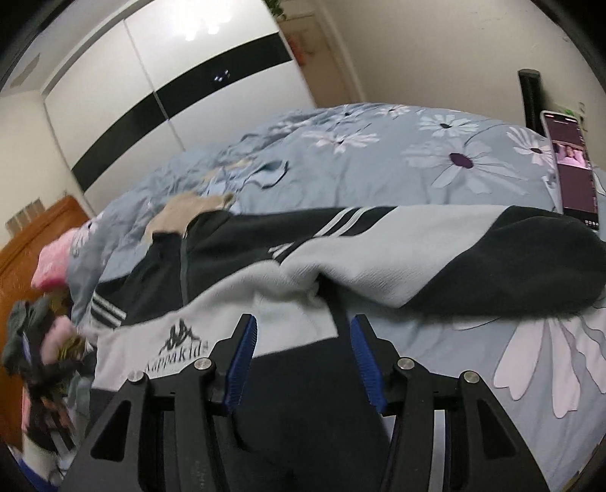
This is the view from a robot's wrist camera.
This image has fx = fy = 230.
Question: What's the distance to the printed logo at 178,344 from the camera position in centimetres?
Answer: 25.3 cm

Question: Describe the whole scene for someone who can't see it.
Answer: A bedroom is seen from a camera mounted on a gripper, whose dark jaws with blue inner pads show at the bottom. A black and light grey jacket lies spread on a bed with a flower-patterned cover, with more clothes bunched behind it. A wardrobe with a dark band stands in the background, and a phone with its screen lit is propped up on the right.

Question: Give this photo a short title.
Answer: Jacket laid out on a bed

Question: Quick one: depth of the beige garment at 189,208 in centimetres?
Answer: 55.2 cm

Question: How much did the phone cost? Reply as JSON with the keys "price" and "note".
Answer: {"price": null, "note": "The photo doesn't show what the phone cost."}

